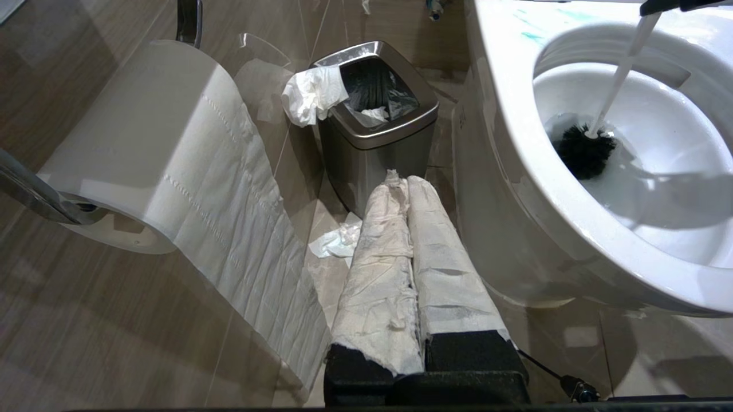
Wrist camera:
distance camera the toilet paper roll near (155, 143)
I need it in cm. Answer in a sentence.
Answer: The distance from the camera to the toilet paper roll near (155, 143) comes out to 18.0 cm.
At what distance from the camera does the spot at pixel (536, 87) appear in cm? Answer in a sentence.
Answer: The distance between the lens and the spot at pixel (536, 87) is 58.9 cm.
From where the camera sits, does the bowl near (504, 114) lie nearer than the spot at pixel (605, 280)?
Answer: no
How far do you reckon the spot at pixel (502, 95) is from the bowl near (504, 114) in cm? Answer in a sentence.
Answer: A straight line from the spot at pixel (502, 95) to the bowl near (504, 114) would be 3.1 cm long.
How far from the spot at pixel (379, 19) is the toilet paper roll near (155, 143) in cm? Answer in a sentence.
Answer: The estimated distance from the spot at pixel (379, 19) to the toilet paper roll near (155, 143) is 99.7 cm.
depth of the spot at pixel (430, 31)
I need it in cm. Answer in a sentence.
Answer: By my estimate, the spot at pixel (430, 31) is 108.1 cm from the camera.
